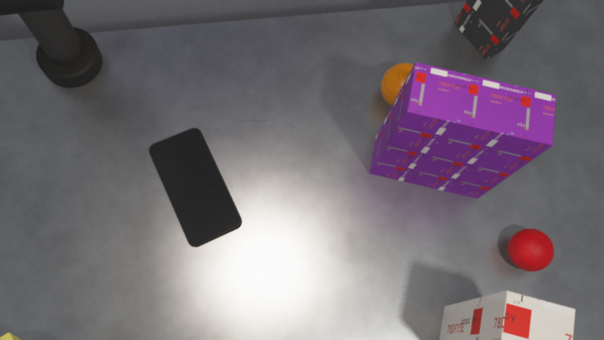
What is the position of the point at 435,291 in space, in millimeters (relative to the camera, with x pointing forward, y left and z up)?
(717, -178, -161)

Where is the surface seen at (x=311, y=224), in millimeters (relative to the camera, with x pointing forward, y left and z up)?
(733, -13, -75)

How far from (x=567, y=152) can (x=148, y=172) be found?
0.608 m

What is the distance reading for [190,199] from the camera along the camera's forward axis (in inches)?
28.45

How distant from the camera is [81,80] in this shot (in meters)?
0.756

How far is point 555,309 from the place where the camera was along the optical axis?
20.83 inches

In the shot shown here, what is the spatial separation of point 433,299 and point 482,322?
144mm

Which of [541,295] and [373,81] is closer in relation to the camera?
[541,295]

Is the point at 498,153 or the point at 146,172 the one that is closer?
the point at 498,153

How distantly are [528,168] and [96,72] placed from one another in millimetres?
638

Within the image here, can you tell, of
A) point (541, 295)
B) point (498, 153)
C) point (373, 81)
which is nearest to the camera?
point (498, 153)

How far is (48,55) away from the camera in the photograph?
0.723m

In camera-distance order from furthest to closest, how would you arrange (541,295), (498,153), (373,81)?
(373,81) → (541,295) → (498,153)

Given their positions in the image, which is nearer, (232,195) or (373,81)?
(232,195)

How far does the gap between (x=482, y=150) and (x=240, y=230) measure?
1.069ft

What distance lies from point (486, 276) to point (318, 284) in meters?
0.229

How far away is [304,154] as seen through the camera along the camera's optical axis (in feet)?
2.509

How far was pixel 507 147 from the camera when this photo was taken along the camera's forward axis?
0.594 metres

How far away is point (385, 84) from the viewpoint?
29.99 inches

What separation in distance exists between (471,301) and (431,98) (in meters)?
0.238

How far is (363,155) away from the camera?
771 mm

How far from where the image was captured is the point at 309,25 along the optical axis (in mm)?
834

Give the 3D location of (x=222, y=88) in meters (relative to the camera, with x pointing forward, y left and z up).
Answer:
(0.788, 0.117, 0.119)
